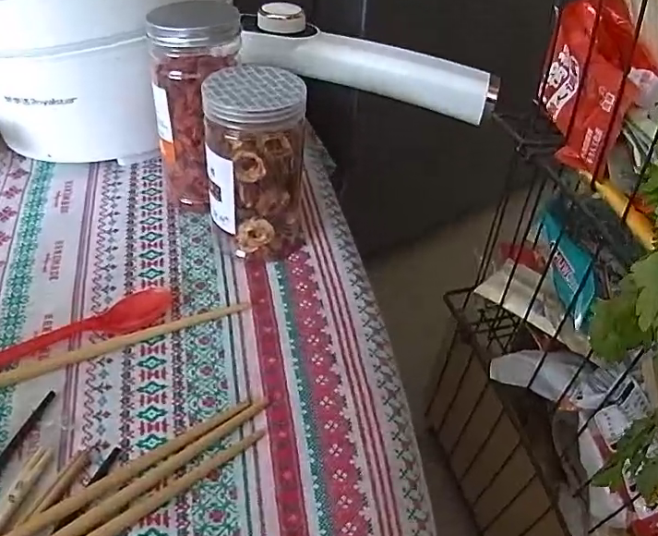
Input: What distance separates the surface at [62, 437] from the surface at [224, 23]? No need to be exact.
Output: About 263 millimetres.
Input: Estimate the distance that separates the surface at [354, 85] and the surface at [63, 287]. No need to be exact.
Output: About 253 millimetres.
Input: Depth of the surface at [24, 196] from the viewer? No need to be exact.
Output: About 414 millimetres.
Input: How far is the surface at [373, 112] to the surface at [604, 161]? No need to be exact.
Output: About 343 millimetres.
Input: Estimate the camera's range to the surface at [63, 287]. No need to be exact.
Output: About 348 millimetres.
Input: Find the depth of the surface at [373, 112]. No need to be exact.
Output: About 619 millimetres.
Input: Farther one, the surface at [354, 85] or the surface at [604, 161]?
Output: The surface at [354, 85].
